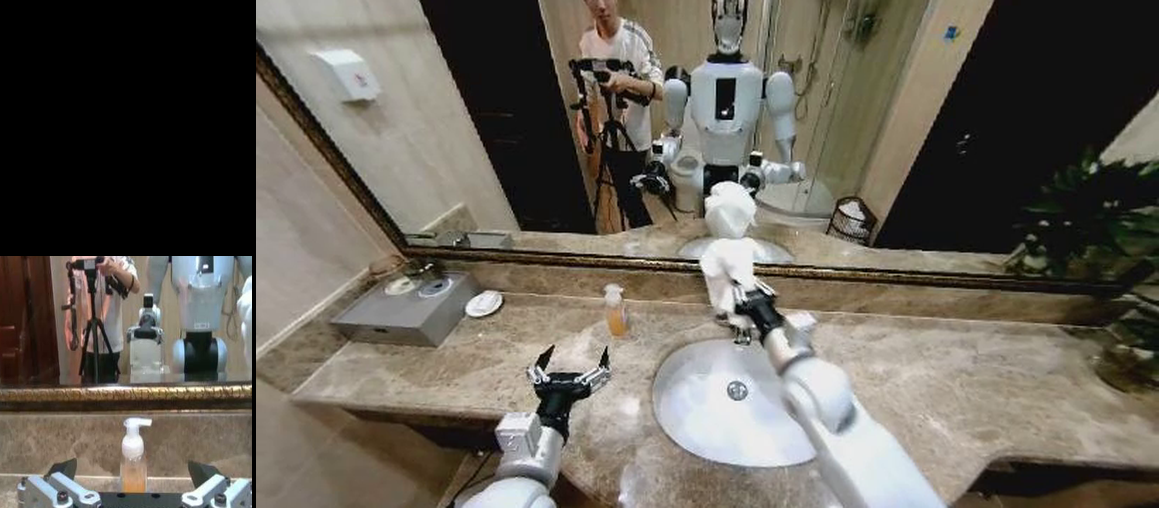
What depth would a depth sensor at the camera report for the point at column 19, row 305?
=> 170.7 cm
Estimate the true distance between the point at column 38, row 288 and the point at column 39, row 407.
=> 140.9 cm
What's the camera depth reading for the point at column 39, row 407?
=> 54.3 cm
Estimate the real-world distance between the point at column 183, row 488 and the point at column 78, row 442.
=> 25.2 cm
Where along the depth axis is the point at column 183, row 488, counting from the camera?
=> 52.3 cm
For this image, is the point at column 208, row 398 less than 30 cm away from the camera? Return a boolean.
=> false
What's the depth of the point at column 78, row 442 in this frame?
=> 55.2 cm
What is the depth value of the point at column 38, row 288?
=> 175.1 cm
